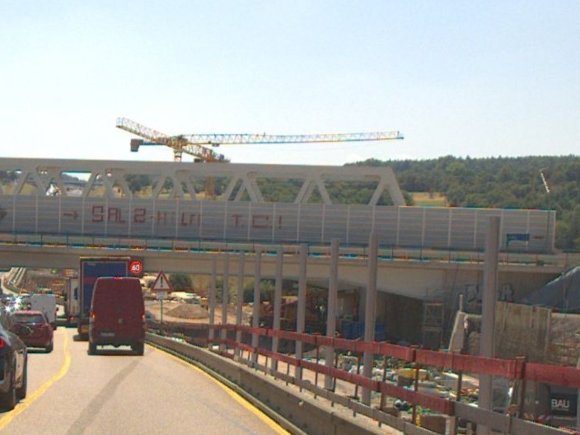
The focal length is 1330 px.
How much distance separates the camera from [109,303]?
46.2 m

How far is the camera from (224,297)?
67012 millimetres

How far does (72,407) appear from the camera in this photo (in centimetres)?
2008

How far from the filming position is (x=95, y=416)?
18.8 m

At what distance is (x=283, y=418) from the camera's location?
723 inches

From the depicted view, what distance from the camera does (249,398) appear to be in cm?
2358

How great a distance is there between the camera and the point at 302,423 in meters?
16.2

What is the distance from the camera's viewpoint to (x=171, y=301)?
65.7 m

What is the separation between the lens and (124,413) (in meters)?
19.3
